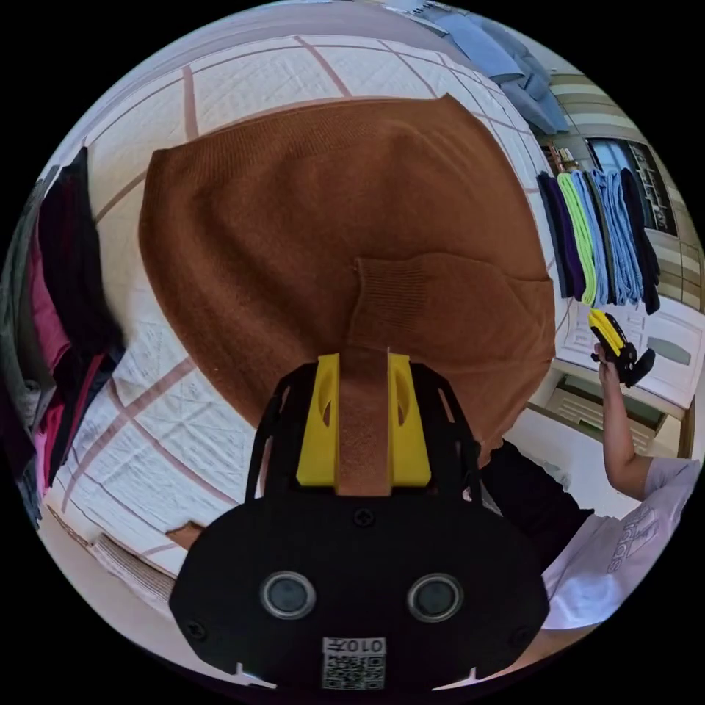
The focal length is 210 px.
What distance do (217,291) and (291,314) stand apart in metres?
0.06

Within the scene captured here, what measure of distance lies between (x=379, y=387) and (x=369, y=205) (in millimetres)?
176

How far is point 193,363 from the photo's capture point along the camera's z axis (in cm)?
14.4

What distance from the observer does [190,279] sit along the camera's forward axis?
12.5 cm

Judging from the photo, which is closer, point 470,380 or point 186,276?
point 186,276

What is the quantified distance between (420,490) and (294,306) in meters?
0.15

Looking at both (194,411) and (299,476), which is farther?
(194,411)

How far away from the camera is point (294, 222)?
143 mm

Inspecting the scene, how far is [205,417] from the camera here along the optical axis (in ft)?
0.51

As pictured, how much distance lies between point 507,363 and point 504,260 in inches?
6.47

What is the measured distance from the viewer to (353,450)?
0.710 ft

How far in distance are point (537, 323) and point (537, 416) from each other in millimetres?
1669

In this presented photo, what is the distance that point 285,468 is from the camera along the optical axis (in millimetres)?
64

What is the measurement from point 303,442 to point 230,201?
7.22 inches

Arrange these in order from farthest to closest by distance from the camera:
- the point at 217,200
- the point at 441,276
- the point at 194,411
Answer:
the point at 441,276 → the point at 194,411 → the point at 217,200

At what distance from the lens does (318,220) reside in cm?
14.9

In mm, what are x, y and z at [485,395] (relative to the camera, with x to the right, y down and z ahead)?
(209, 58, 290)

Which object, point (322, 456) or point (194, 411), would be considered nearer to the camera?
point (322, 456)

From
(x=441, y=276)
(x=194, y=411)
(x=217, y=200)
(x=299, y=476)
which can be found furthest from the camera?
(x=441, y=276)

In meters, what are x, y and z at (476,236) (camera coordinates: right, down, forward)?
(0.155, -0.156, 0.209)

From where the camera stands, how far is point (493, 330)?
250mm

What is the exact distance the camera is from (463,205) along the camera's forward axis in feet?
0.63

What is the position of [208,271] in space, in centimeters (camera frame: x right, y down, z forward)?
(-11.3, -6.8, 12.7)
